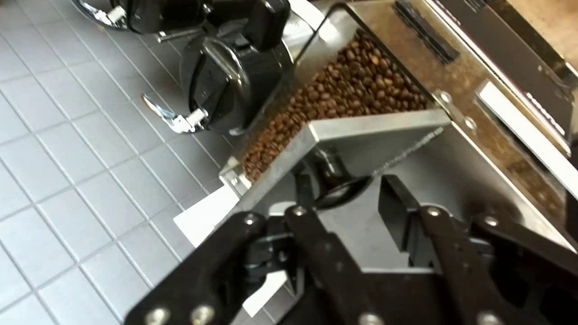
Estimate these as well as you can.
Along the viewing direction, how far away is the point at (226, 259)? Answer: 9.7 cm
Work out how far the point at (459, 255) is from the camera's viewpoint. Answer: 9.3 cm
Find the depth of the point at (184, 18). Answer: 44.4 cm
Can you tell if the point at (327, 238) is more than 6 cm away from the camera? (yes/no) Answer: Yes
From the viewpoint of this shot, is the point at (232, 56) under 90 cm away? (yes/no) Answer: Yes
